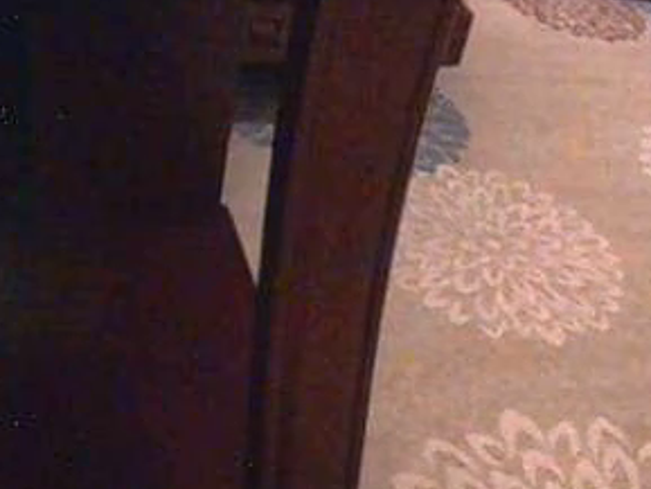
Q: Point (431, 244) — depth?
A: 103.3 cm.
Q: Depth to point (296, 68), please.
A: 42.1 cm.
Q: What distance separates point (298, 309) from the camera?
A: 48.4 cm.
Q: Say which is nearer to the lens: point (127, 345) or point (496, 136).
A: Point (127, 345).
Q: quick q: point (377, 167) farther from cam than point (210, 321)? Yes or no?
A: No.
